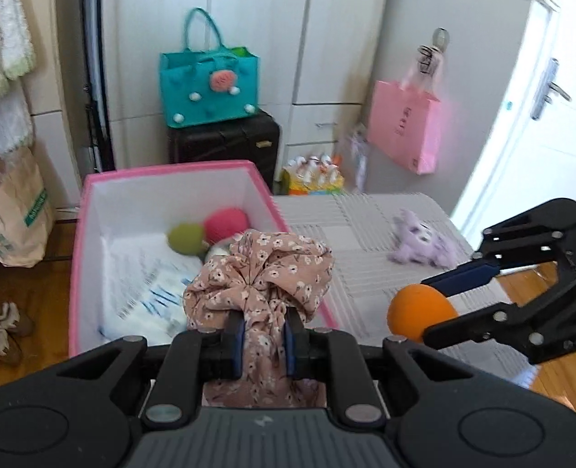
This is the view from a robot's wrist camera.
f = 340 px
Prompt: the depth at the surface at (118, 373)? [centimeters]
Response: Close to 7.2 cm.

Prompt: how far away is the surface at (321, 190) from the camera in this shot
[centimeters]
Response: The depth is 143.8 cm.

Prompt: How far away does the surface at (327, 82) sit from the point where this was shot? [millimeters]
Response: It's roughly 1248 mm from the lens.

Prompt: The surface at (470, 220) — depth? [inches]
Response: Somewhere near 42.5 in.

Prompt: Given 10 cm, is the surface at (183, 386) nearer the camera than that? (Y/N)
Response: Y

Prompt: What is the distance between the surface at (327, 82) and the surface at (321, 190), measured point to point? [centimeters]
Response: It's about 45.8 cm.

